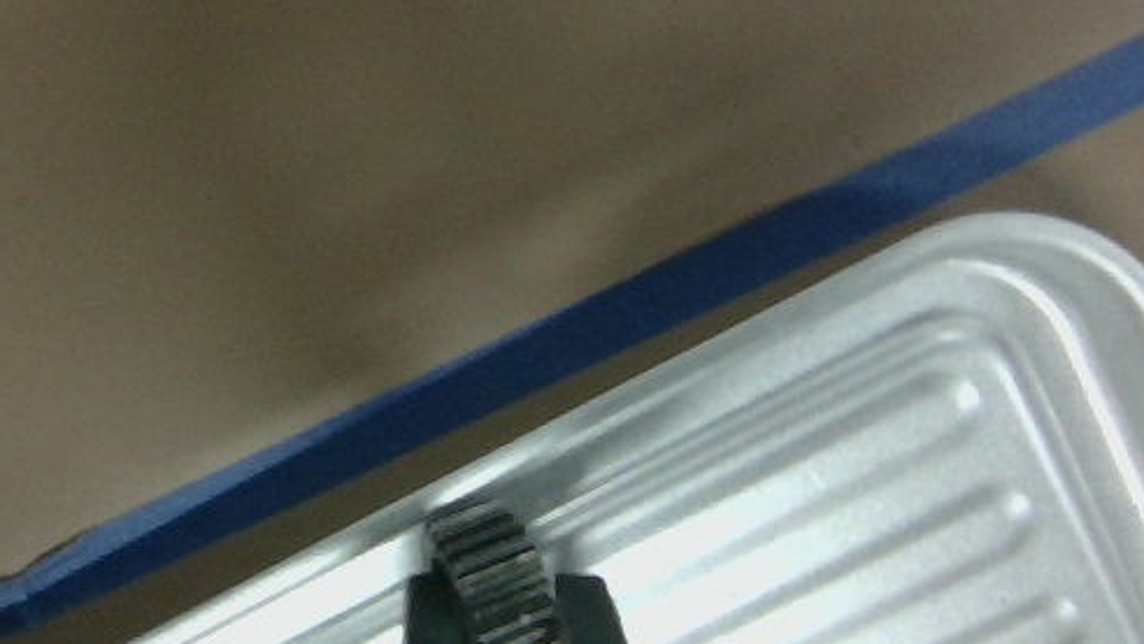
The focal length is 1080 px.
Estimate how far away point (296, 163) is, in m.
0.160
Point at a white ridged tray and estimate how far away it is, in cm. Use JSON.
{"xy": [868, 510], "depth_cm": 16.3}
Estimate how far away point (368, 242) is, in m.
0.161
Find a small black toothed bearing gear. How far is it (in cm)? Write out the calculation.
Pixel: (484, 556)
Endpoints: (453, 593), (543, 561)
Size in pixels = sqrt((543 - 453)^2 + (593 - 561)^2) = 96 px
Actual size: about 1.3 cm
Distance = focal length * actual size / size in pixels = 1080 * 1.3 / 96 = 14.6 cm
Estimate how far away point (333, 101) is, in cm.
15.9
